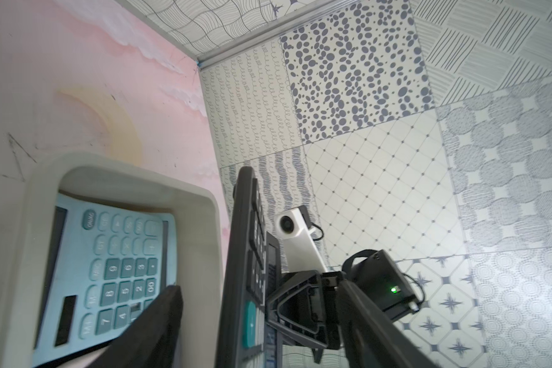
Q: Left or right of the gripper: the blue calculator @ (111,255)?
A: Left
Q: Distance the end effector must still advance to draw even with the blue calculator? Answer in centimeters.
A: 9.9 centimetres
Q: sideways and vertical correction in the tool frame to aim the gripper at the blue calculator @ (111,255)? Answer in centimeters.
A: Left 15.4 centimetres / down 8.0 centimetres
